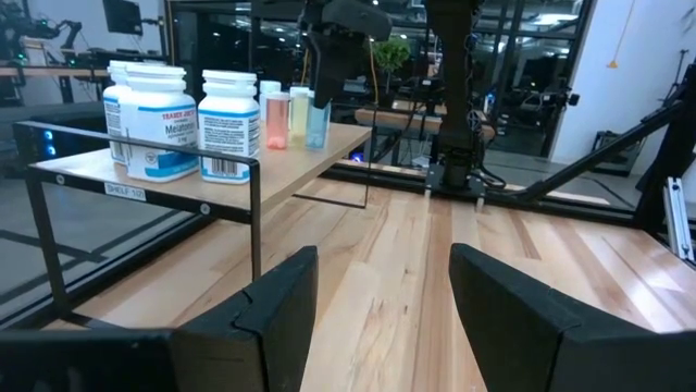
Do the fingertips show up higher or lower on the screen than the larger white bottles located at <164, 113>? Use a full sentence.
In the frame, the fingertips appear lower than the larger white bottles located at <164, 113>.
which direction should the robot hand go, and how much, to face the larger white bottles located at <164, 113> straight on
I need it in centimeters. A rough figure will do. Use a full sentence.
To aim the arm at the larger white bottles located at <164, 113>, jog it 14 centimetres to the left and 3 centimetres up.
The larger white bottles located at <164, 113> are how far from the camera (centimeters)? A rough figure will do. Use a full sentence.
The camera depth at the larger white bottles located at <164, 113> is 25 centimetres.
